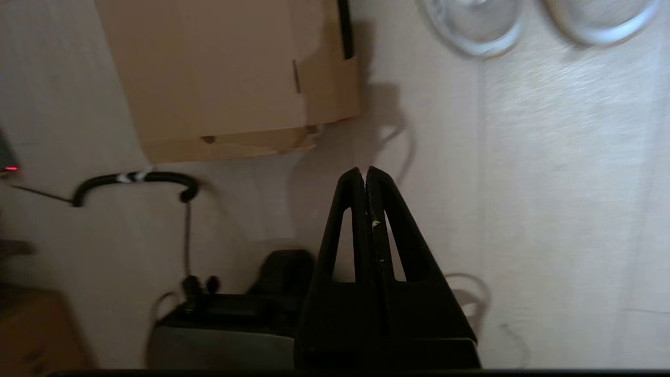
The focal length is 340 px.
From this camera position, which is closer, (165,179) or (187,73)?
(187,73)

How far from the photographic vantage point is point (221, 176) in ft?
2.22

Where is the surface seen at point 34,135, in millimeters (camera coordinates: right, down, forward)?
(-760, -135, 834)

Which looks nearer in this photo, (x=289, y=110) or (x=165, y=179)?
(x=289, y=110)

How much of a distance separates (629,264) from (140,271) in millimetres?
1025

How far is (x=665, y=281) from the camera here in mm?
473

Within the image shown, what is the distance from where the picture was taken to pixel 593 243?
0.49 metres

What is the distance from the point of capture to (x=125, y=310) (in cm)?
95.6

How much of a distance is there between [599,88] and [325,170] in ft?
1.34

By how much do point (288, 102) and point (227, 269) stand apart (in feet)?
1.54

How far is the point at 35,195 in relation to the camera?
91.9cm

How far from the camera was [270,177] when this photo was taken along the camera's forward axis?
638mm

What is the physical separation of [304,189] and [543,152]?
15.18 inches

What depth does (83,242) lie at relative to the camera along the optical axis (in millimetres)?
915

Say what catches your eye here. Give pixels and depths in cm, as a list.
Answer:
- shoebox [225, 78]: 45.8 cm

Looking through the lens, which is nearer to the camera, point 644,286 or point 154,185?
point 644,286

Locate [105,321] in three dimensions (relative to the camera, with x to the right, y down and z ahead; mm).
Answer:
(-708, 407, 1018)

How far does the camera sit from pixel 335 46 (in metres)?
0.43
